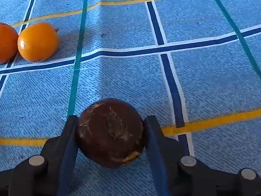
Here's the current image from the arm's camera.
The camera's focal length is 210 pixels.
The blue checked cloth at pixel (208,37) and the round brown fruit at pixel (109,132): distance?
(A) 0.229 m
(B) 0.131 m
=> B
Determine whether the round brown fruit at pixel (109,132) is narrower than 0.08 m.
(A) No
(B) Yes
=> B
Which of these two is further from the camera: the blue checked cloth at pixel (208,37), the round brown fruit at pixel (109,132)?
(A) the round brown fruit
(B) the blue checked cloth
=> B
